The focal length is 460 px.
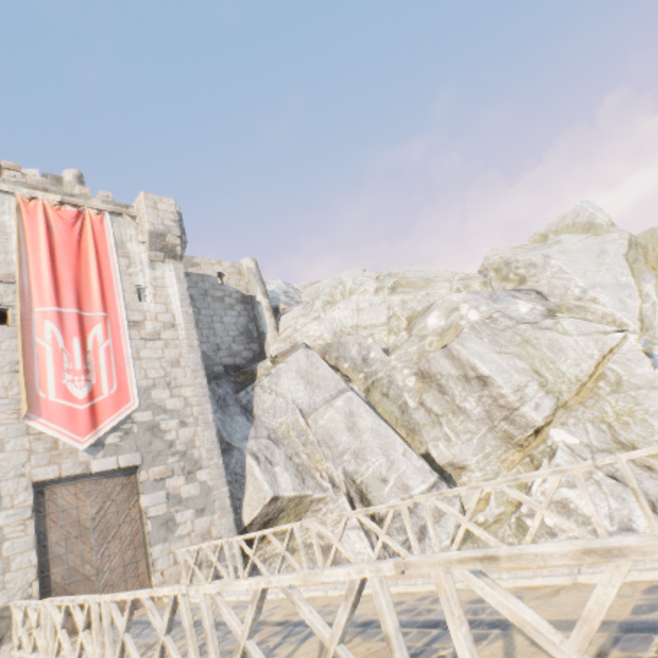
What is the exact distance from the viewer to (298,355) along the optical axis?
2247 cm

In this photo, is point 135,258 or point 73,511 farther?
point 135,258

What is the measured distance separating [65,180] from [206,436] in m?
15.7

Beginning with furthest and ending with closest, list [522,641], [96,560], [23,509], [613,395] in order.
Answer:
[613,395] > [96,560] > [23,509] > [522,641]

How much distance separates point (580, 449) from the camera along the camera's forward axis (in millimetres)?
17534

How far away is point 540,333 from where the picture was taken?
2087 centimetres

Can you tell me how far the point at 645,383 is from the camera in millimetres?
18217

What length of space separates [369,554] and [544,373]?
1024cm

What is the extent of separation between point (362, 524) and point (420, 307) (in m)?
12.2

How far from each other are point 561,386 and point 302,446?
425 inches

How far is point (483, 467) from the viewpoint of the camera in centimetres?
1905

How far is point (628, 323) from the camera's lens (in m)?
19.6

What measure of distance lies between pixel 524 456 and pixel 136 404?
14645mm

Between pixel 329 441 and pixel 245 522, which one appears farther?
pixel 329 441

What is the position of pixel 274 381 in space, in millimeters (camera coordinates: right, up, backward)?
(-2607, -2409, -21450)

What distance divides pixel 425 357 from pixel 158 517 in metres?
13.5

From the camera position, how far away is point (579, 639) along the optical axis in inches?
96.5

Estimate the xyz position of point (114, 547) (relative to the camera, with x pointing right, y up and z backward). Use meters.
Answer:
(-6.28, -6.37, -13.33)

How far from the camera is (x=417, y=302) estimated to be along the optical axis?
25.5 m

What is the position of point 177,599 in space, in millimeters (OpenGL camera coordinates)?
(-1772, -3130, -5343)

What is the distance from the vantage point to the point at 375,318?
25032 mm

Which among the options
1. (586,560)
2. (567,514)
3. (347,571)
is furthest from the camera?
(567,514)

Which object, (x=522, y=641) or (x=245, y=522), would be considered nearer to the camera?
(x=522, y=641)
